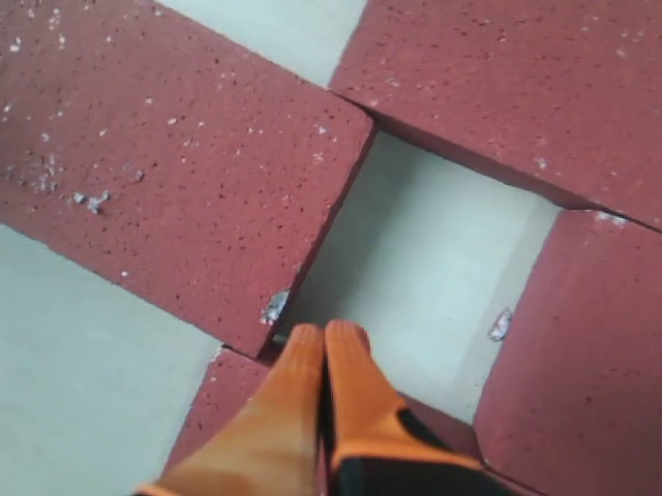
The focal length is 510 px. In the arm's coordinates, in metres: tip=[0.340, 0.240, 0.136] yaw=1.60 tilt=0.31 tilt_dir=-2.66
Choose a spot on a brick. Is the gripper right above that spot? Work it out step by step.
Brick: pixel (223, 157)
Where the gripper would land: (363, 265)
Error right in the picture ≈ -0.060 m
Error up in the picture ≈ 0.053 m
Picture right, in the arm's axes = (cos(yaw), sin(yaw)) = (cos(1.60), sin(1.60)) = (-0.029, 1.000)
Picture up, in the arm's axes = (-sin(yaw), cos(yaw)) = (-1.000, -0.029)
Move = error right × picture right + error up × picture up = -0.060 × (-0.029, 1.000) + 0.053 × (-1.000, -0.029) = (-0.051, -0.062) m
Target = tip + move = (0.340, 0.240) + (-0.051, -0.062) = (0.289, 0.178) m
Length of the move = √((-0.051)² + (-0.062)²) = 0.080 m
Lined up (within 0.02 m)? 0.080 ≥ 0.02, so no
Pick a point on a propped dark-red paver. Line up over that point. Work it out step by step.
Propped dark-red paver: pixel (536, 93)
Where the gripper would land: (363, 265)
Error right in the picture ≈ 0.073 m
Error up in the picture ≈ 0.082 m
Picture right, in the arm's axes = (cos(yaw), sin(yaw)) = (cos(1.60), sin(1.60)) = (-0.029, 1.000)
Picture up, in the arm's axes = (-sin(yaw), cos(yaw)) = (-1.000, -0.029)
Move = error right × picture right + error up × picture up = 0.073 × (-0.029, 1.000) + 0.082 × (-1.000, -0.029) = (-0.084, 0.071) m
Target = tip + move = (0.340, 0.240) + (-0.084, 0.071) = (0.256, 0.311) m
Length of the move = √((-0.084)² + 0.071²) = 0.110 m
Lined up already (within 0.02 m)? 0.110 ≥ 0.02, so no
